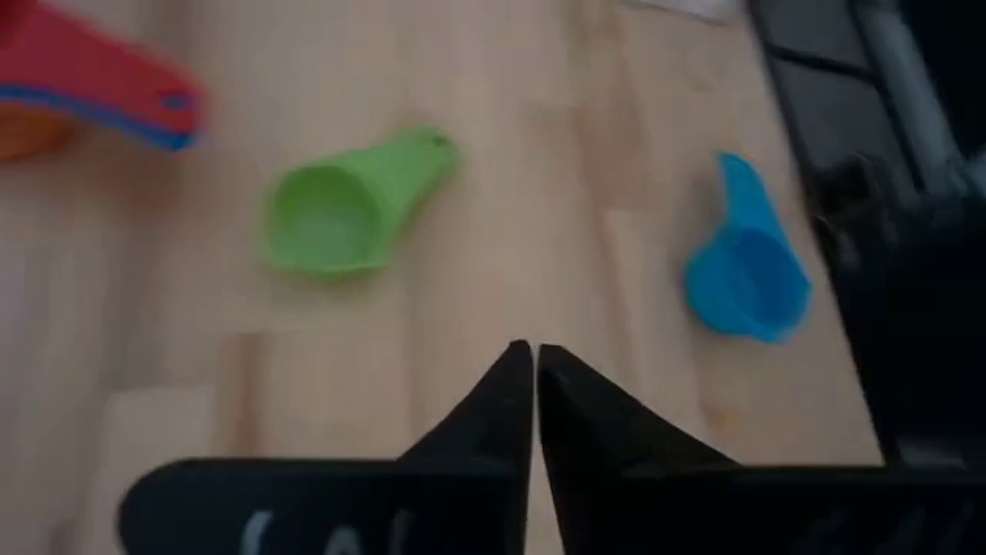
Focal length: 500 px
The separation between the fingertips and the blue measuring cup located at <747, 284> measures 27.4 cm.
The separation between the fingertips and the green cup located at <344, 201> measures 18.9 cm.
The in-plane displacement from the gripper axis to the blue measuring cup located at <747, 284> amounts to 15.7 cm right and 6.0 cm down.
